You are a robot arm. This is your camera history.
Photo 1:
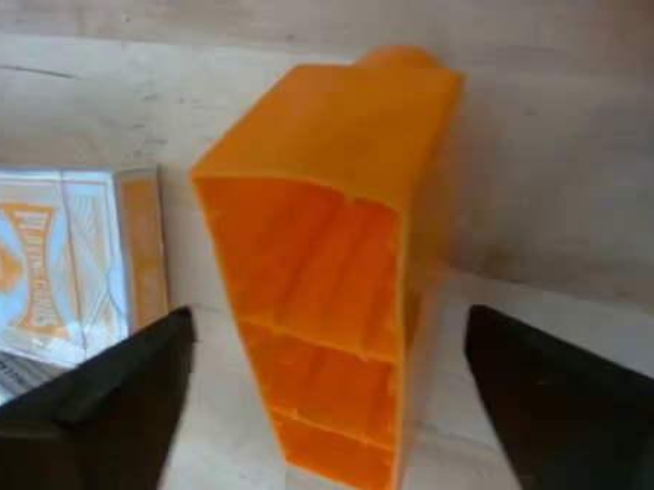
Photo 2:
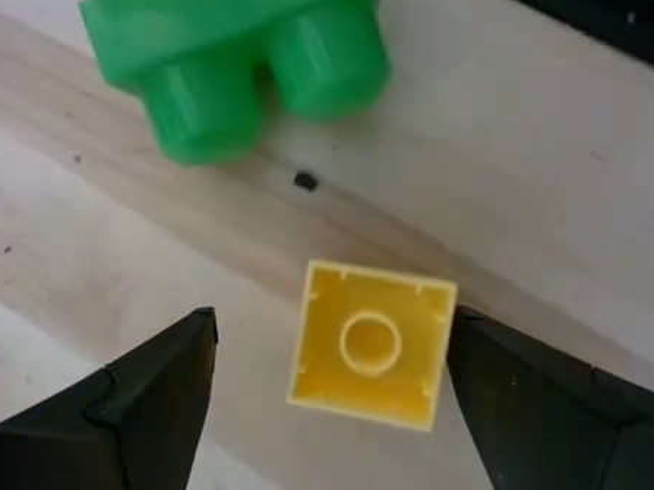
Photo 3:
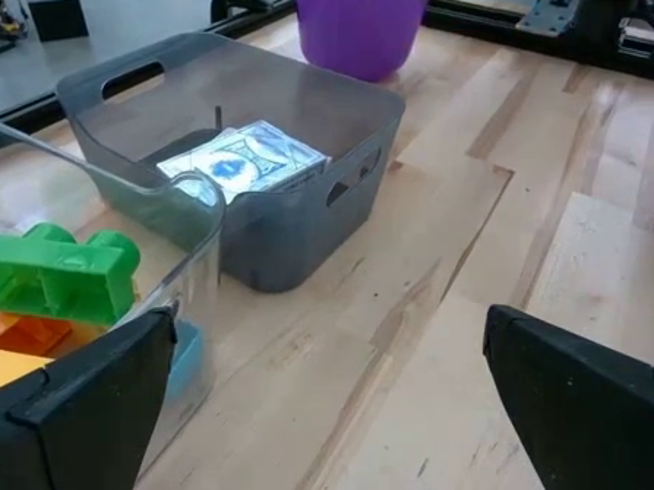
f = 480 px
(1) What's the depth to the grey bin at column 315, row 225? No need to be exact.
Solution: 26cm
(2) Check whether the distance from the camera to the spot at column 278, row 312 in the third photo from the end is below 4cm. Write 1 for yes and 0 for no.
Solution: 0
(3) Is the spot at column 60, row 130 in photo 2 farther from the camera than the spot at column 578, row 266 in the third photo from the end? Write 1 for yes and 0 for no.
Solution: 1
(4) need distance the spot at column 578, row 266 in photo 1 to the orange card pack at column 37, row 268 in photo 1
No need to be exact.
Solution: 14cm
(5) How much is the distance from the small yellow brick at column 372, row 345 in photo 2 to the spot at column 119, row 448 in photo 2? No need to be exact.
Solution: 5cm
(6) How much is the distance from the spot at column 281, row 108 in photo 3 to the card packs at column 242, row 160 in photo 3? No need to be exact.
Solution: 9cm
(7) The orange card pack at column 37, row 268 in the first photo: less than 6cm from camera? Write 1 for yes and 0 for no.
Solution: 0
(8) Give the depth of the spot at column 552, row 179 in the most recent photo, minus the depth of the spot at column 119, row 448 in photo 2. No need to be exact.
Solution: 34cm
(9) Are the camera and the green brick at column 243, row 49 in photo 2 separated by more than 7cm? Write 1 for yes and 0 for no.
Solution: 1
